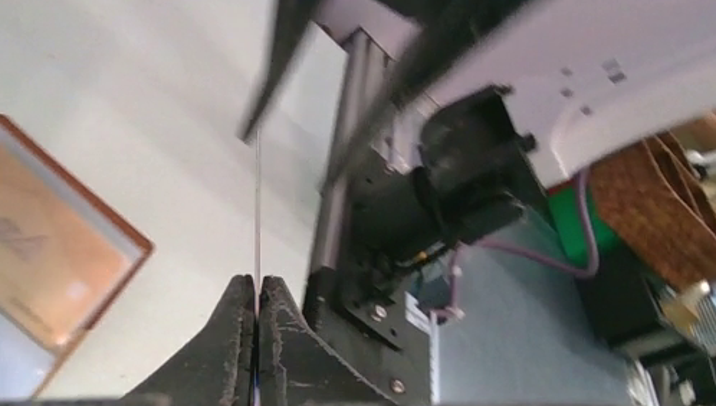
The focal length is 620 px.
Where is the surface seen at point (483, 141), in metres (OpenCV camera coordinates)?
(0.083, -0.041, 0.437)

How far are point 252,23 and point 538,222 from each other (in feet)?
1.570

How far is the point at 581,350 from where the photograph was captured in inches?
29.40

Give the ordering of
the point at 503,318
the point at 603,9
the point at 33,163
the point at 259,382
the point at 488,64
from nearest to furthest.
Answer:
1. the point at 259,382
2. the point at 33,163
3. the point at 503,318
4. the point at 603,9
5. the point at 488,64

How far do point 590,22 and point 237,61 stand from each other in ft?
1.364

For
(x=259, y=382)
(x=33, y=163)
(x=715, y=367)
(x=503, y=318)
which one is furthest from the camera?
(x=715, y=367)

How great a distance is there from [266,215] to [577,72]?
22.7 cm

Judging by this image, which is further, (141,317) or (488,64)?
(488,64)

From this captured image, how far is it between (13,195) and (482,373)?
1.371 ft

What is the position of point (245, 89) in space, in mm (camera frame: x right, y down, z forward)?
(-94, -92, 499)

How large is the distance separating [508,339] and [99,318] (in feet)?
1.442

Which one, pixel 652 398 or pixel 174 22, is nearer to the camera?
pixel 174 22

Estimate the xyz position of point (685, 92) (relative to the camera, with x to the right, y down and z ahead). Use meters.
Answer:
(0.192, -0.065, 0.401)

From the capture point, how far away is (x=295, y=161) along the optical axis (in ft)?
1.650

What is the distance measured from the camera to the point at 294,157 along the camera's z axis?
19.92 inches

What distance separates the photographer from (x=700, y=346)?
2.688 ft

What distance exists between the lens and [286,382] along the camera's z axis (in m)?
0.081

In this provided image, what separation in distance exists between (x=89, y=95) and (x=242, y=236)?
0.133 metres

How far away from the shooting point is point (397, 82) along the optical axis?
0.209 m

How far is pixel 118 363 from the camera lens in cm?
29.1

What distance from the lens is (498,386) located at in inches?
22.12

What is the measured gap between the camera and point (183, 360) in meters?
0.089

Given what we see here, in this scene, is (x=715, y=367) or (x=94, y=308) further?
(x=715, y=367)
